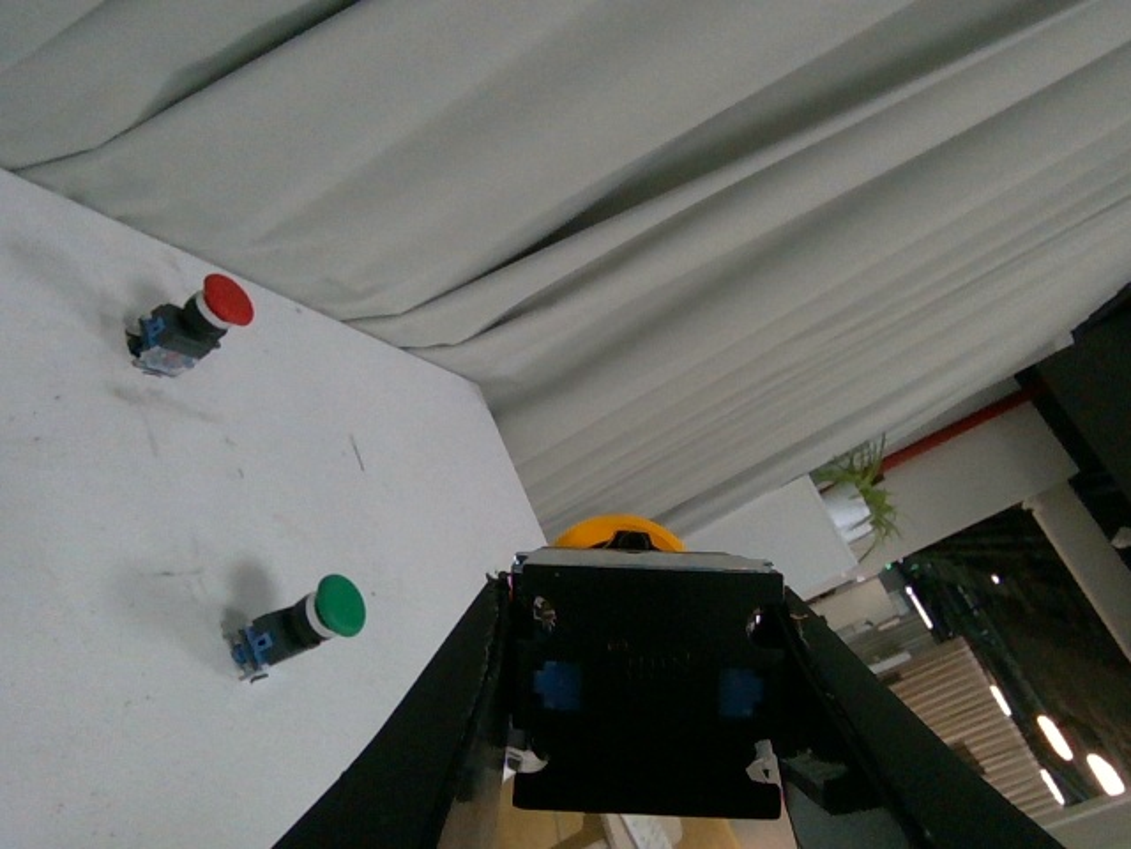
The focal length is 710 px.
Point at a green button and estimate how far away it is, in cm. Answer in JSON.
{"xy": [340, 605], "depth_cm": 40.9}
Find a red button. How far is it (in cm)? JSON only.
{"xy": [225, 299], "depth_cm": 45.0}
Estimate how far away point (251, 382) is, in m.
0.556
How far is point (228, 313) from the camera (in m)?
0.448
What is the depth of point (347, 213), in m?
0.571
